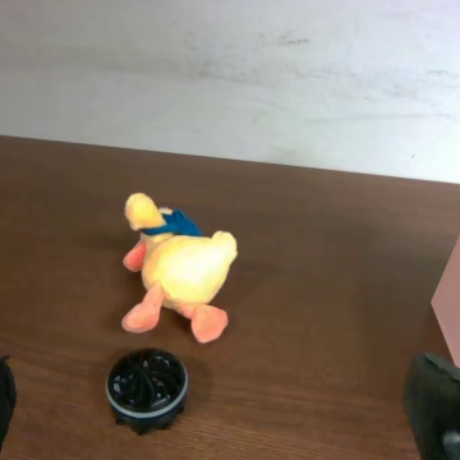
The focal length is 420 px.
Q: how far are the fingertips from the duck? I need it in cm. 22.9 cm
